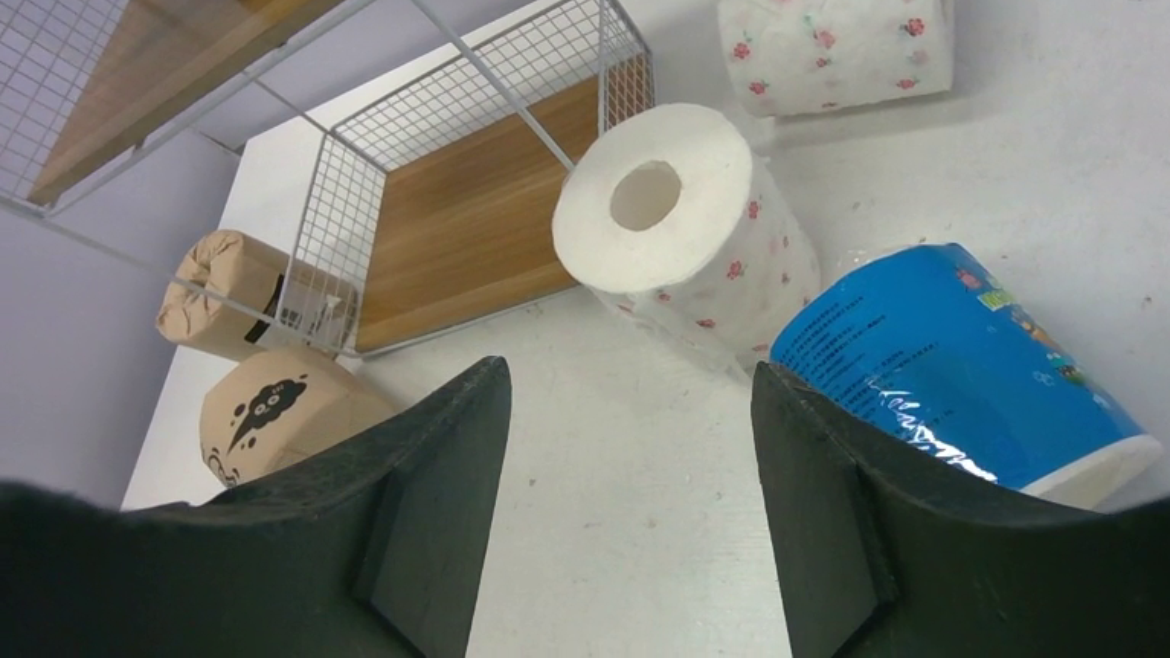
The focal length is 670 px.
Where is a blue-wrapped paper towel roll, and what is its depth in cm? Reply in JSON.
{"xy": [923, 348], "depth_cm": 23.9}
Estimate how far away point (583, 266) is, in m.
0.329
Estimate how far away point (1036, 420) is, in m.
0.215
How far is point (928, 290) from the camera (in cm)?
25.1
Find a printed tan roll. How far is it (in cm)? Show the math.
Position in the image: (289, 405)
Opposite edges: (201, 443), (351, 374)
Size in pixels = sqrt((351 - 201)^2 + (443 - 374)^2) = 165 px
True size: about 11.4 cm
Depth = focal length * true size / size in pixels = 670 * 11.4 / 165 = 46.3 cm
